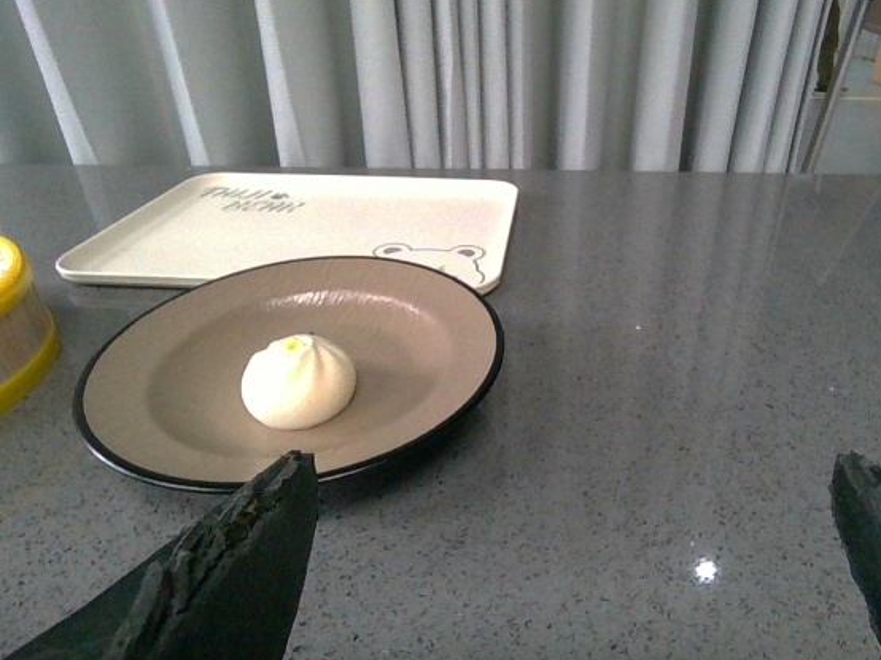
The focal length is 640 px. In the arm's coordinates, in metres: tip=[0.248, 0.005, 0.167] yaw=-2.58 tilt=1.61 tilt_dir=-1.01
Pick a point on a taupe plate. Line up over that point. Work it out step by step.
Taupe plate: pixel (161, 412)
Going straight down, the gripper lands: below the picture
Gap right in the picture ≈ -0.191 m
Gap up in the picture ≈ 0.185 m
Picture right, in the arm's axes = (cos(yaw), sin(yaw)) = (cos(-2.58), sin(-2.58)) = (-0.846, -0.533)
Picture up, in the arm's axes = (-sin(yaw), cos(yaw)) = (0.533, -0.846)
Move = gap right * picture right + gap up * picture up = -0.191 * (-0.846, -0.533) + 0.185 * (0.533, -0.846) = (0.260, -0.055) m
New position = tip + move = (0.248, 0.005) + (0.260, -0.055) = (0.508, -0.050) m
Distance to move = sqrt(0.260^2 + (-0.055)^2) = 0.266 m
Lined up already (within 0.02 m)? 0.266 >= 0.02, so no
